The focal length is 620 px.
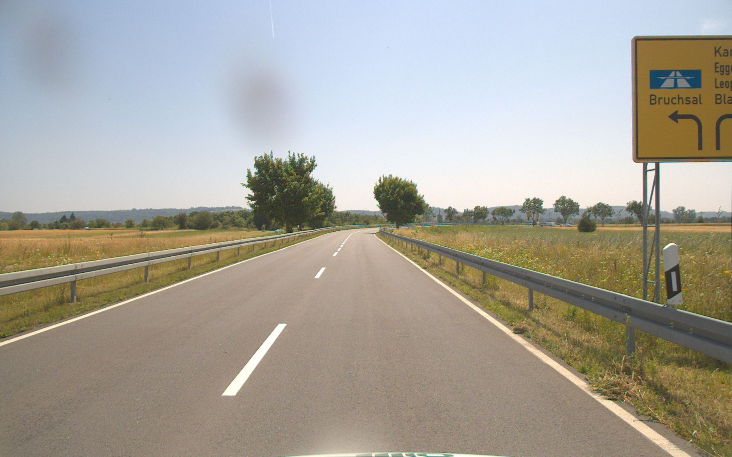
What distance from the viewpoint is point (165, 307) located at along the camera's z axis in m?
11.3

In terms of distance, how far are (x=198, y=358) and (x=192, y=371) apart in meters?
0.70

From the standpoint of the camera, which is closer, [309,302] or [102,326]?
[102,326]

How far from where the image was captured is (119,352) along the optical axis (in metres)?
7.22

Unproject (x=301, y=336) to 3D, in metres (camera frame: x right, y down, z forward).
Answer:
(-0.96, 1.46, 8.40)

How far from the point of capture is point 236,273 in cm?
1833

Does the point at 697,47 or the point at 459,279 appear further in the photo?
the point at 459,279

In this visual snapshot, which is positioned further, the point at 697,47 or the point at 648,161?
the point at 648,161

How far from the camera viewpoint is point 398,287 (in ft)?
48.9

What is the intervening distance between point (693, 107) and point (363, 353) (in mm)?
5922

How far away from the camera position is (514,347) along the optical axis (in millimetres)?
7711

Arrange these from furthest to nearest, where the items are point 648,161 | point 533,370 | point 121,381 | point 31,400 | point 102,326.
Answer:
point 648,161
point 102,326
point 533,370
point 121,381
point 31,400

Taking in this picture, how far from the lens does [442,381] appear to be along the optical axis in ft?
19.7

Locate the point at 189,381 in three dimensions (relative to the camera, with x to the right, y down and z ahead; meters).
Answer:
(-1.77, 1.45, 5.97)

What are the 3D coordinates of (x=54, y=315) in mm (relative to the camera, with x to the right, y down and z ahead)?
(-5094, 1389, 9886)

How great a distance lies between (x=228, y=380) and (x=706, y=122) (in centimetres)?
937

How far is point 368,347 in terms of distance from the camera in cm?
770

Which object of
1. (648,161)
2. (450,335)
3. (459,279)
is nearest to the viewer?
(450,335)

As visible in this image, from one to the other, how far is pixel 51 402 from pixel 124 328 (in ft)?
12.5

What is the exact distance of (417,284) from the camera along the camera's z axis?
622 inches

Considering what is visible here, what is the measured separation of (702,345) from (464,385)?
212cm

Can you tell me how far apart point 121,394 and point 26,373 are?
4.95 feet

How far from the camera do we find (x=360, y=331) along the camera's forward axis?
8.78 metres
